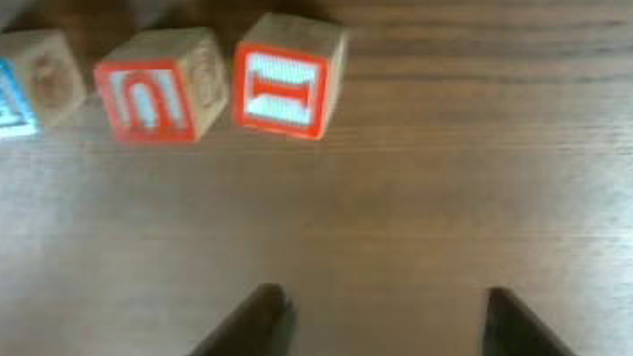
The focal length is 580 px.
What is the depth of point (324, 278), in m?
0.259
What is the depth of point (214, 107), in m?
0.208
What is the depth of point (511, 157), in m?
0.220
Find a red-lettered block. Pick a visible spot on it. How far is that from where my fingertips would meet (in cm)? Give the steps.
Where the fingertips would meet: pixel (379, 315), depth ≈ 9.5 cm
Red-lettered block: pixel (292, 48), depth ≈ 18.2 cm
Forward = object depth − fingertip depth = 18.2 − 9.5 = 8.7 cm
Right of the fingertips ≈ -2.7 cm
Down from the fingertips ≈ -5.2 cm
Straight-line distance = √(forward² + right² + down²) = √(8.7² + (-2.7)² + (-5.2)²) = 10.5 cm
